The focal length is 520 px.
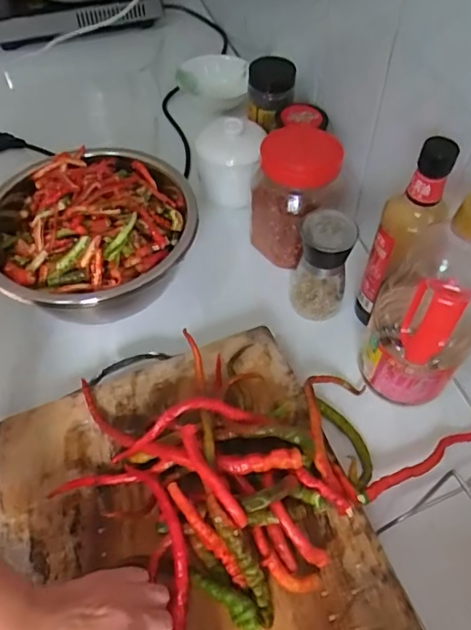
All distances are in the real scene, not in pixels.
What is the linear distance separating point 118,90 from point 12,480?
0.789 meters

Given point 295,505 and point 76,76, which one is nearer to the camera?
point 295,505

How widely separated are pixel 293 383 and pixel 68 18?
2.724ft

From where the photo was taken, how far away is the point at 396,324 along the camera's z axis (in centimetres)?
49.9

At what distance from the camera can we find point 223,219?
0.754 meters

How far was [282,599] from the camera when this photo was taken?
1.462 ft

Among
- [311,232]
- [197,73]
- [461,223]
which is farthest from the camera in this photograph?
[197,73]

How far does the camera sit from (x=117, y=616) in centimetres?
36.6

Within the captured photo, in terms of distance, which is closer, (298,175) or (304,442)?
(304,442)

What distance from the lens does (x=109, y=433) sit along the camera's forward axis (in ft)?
1.684

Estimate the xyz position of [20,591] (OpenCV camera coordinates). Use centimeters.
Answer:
(-14.7, 18.9, 36.7)

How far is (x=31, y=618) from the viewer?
35.8 cm

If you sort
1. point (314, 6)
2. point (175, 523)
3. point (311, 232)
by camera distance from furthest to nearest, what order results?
point (314, 6), point (311, 232), point (175, 523)

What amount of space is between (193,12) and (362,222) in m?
0.575

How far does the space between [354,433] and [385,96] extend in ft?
1.235

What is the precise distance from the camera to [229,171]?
2.263 ft

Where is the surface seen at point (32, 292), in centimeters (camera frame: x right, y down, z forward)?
(-21.2, -2.4, 54.7)

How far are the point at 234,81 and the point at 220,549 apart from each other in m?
0.751

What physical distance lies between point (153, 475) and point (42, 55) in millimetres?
797

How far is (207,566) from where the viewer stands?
1.486 feet

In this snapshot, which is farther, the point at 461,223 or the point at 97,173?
the point at 97,173

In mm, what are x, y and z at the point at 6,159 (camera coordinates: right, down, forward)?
(-365, -248, 826)

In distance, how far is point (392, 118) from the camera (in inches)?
23.97
